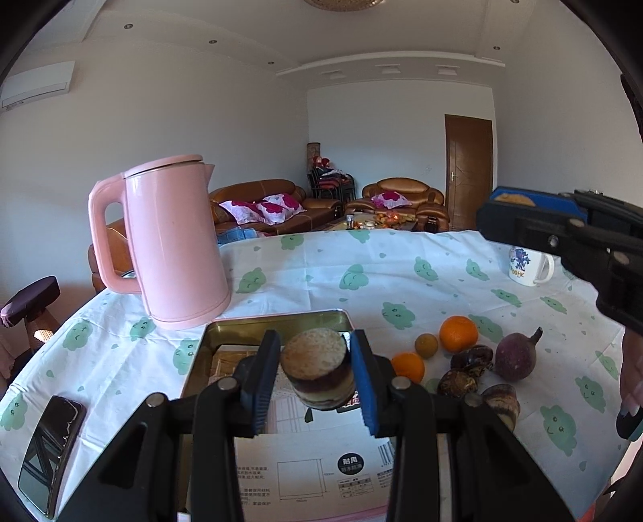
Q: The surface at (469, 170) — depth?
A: about 3.3 metres
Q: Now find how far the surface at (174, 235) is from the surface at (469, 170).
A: about 4.5 metres
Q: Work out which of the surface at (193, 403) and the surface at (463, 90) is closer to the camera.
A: the surface at (193, 403)
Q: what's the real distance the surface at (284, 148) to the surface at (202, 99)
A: about 1.8 metres
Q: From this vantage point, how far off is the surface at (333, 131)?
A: about 4.0 metres
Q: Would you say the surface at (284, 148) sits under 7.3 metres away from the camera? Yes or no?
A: yes
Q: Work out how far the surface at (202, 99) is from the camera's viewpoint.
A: about 2.1 metres
